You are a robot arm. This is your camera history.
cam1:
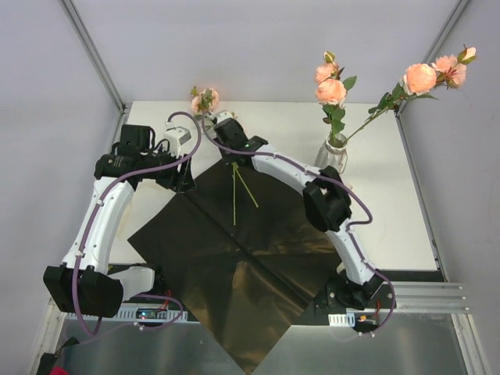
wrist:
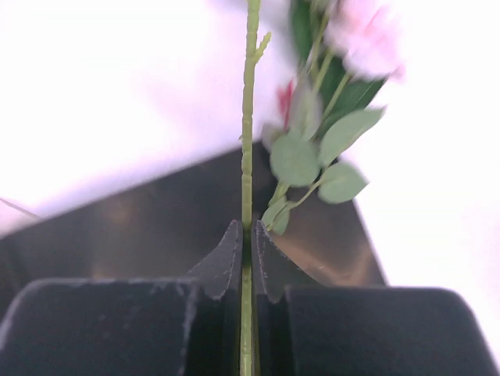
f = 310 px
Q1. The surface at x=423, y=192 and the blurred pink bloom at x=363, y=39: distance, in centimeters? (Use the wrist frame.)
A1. roughly 11.7 cm

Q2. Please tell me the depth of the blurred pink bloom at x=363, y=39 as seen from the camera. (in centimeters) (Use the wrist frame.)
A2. roughly 19.3 cm

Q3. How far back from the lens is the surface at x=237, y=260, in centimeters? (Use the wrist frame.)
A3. roughly 9.3 cm

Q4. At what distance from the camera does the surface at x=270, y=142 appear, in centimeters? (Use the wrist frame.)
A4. roughly 21.7 cm

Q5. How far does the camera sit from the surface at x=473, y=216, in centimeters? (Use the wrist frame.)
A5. roughly 22.7 cm

